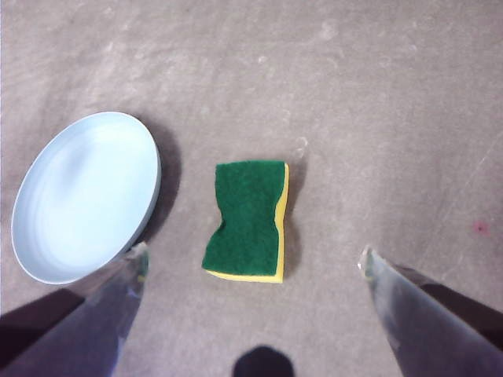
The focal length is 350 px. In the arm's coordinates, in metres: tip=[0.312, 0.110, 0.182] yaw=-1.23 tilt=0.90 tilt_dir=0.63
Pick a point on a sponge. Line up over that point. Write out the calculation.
Sponge: pixel (245, 250)
Spot straight below the gripper: (329, 316)
Gap right in the image ≈ -0.060 m
Gap up in the image ≈ 0.049 m
Image right, in the arm's axes = (cos(yaw), sin(yaw)) = (cos(-1.23), sin(-1.23)) = (0.334, -0.942)
Image up, in the arm's axes = (-sin(yaw), cos(yaw)) = (0.942, 0.334)
Move = gap right · image right + gap up · image up = -0.060 · (0.334, -0.942) + 0.049 · (0.942, 0.334) = (0.026, 0.073) m
Goal = tip + move = (0.312, 0.110) + (0.026, 0.073) = (0.338, 0.183) m
Distance to move = √(0.026² + 0.073²) = 0.077 m
Lined up before moving (within 0.02 m)? 0.077 ≥ 0.02, so no
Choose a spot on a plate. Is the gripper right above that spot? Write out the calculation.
Plate: pixel (84, 204)
Spot straight below the gripper: (329, 316)
Gap right in the image ≈ -0.272 m
Gap up in the image ≈ 0.130 m
Image right, in the arm's axes = (cos(yaw), sin(yaw)) = (cos(-1.23), sin(-1.23)) = (0.334, -0.942)
Image up, in the arm's axes = (-sin(yaw), cos(yaw)) = (0.942, 0.334)
Move = gap right · image right + gap up · image up = -0.272 · (0.334, -0.942) + 0.130 · (0.942, 0.334) = (0.032, 0.300) m
Goal = tip + move = (0.312, 0.110) + (0.032, 0.300) = (0.344, 0.410) m
Distance to move = √(0.032² + 0.300²) = 0.302 m
Lined up (within 0.02 m)? 0.302 ≥ 0.02, so no
